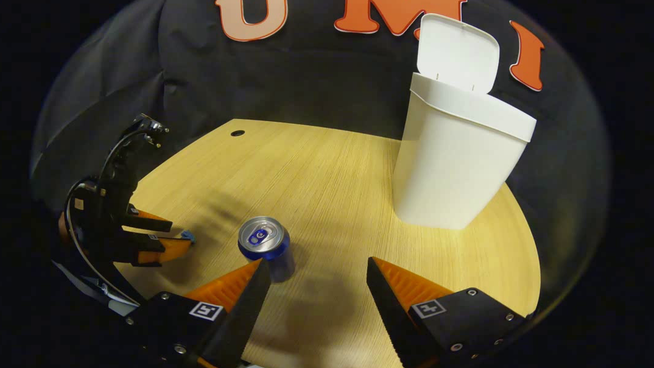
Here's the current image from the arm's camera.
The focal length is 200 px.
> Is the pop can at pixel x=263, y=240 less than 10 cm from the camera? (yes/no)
No
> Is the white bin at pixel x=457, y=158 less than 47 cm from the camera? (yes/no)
Yes
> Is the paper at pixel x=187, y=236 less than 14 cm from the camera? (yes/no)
No
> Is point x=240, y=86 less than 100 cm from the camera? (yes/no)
Yes
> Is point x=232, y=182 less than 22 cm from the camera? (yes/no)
No
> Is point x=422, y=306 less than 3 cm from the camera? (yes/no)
No
